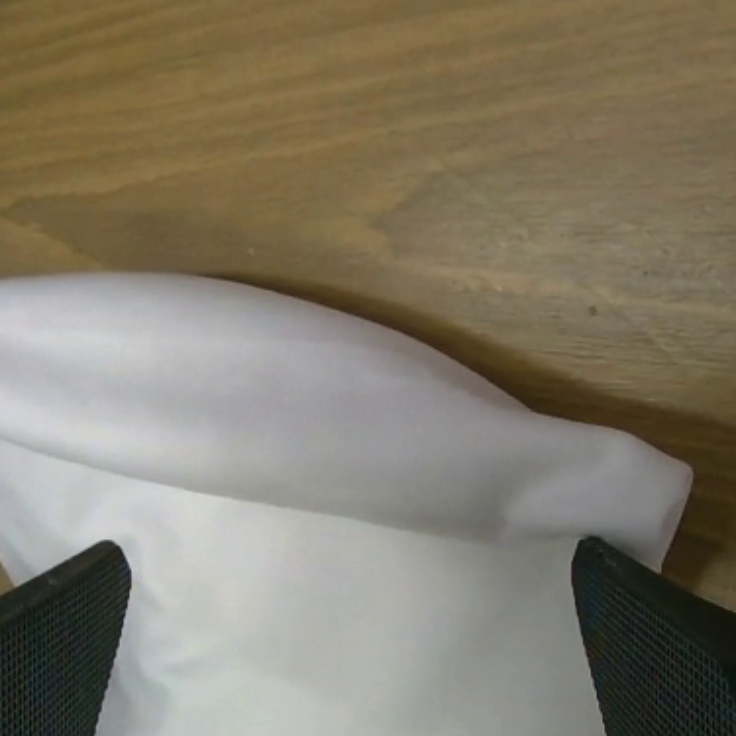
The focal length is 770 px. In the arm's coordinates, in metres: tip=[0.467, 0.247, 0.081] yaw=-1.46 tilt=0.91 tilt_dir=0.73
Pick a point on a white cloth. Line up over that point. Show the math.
White cloth: pixel (352, 727)
Spot straight below the gripper: (423, 528)
Gap right in the image ~ -0.028 m
Gap up in the image ~ -0.061 m
Image right, in the arm's axes = (cos(yaw), sin(yaw)) = (cos(-1.46), sin(-1.46)) = (0.111, -0.994)
Image up, in the arm's axes = (-sin(yaw), cos(yaw)) = (0.994, 0.111)
Move = gap right * image right + gap up * image up = -0.028 * (0.111, -0.994) + (-0.061) * (0.994, 0.111) = (-0.064, 0.021) m
Goal = tip + move = (0.467, 0.247) + (-0.064, 0.021) = (0.403, 0.268) m
Length of the move = sqrt((-0.064)**2 + 0.021**2) = 0.067 m
Already lined up (within 0.02 m)? 0.067 >= 0.02, so no
